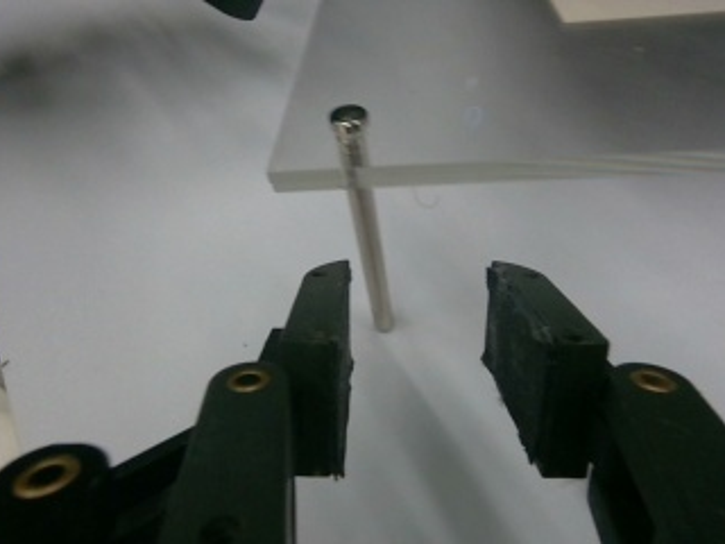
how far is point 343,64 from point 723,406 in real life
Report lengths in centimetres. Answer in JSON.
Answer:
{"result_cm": 19.4}
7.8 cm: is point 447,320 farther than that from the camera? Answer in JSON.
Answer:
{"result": true}
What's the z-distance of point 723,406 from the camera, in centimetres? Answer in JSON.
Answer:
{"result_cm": 12.5}
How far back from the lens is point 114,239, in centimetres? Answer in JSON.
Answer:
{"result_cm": 17.9}
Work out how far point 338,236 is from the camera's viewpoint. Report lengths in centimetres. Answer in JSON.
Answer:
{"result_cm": 16.8}
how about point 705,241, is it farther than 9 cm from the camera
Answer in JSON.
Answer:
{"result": true}
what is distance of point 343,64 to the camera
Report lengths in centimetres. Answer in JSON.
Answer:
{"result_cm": 22.5}
